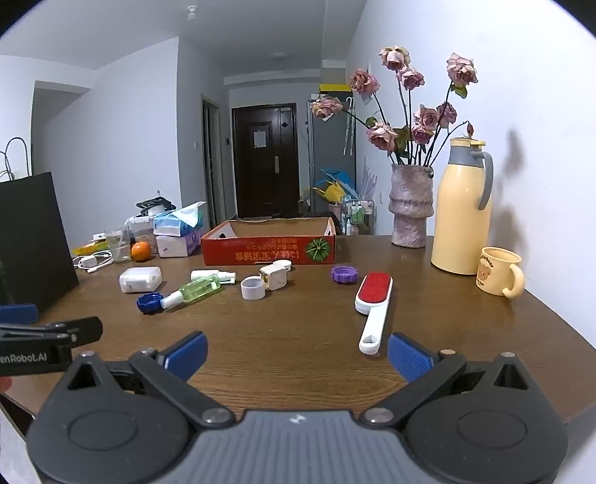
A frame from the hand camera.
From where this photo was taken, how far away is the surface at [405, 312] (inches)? roughly 17.5 in
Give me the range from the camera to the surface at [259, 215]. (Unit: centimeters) roughly 513.6 cm
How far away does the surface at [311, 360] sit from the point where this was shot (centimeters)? roughly 34.4 cm
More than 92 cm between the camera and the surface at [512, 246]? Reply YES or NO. NO
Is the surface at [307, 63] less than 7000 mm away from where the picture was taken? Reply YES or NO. YES
